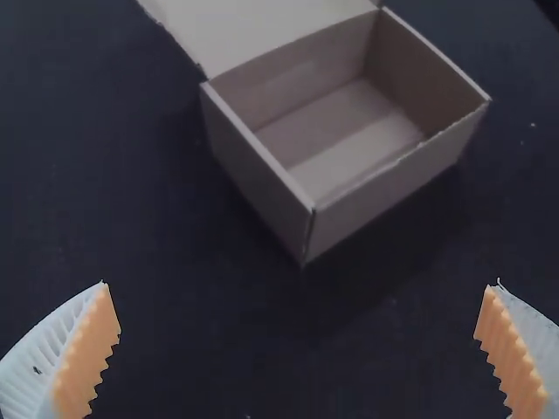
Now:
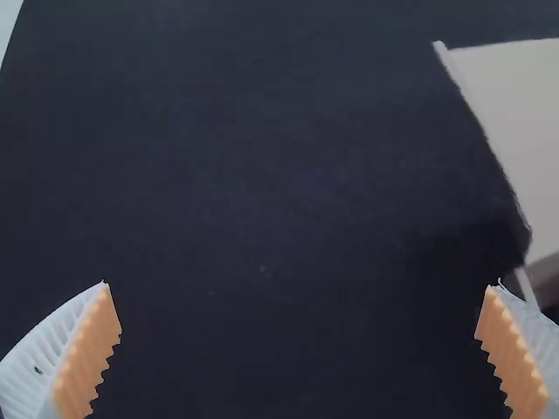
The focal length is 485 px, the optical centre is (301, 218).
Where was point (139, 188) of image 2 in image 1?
out of view
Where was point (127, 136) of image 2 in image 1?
out of view
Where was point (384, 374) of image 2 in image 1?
[148, 214]
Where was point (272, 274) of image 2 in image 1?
[58, 172]
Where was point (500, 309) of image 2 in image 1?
on the gripper
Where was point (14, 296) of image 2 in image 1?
out of view
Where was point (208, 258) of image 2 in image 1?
[16, 178]
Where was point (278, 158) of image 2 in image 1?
[55, 100]
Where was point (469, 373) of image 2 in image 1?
[217, 196]
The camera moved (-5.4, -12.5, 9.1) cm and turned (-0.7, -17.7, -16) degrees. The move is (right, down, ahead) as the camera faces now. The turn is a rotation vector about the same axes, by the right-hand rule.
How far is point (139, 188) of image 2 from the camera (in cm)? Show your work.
Same point in image 1: out of view, so can't triangulate
Depth by eye ≈ 37.3 cm
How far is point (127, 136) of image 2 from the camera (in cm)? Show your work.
Same point in image 1: out of view, so can't triangulate
Depth by eye ≈ 40.0 cm
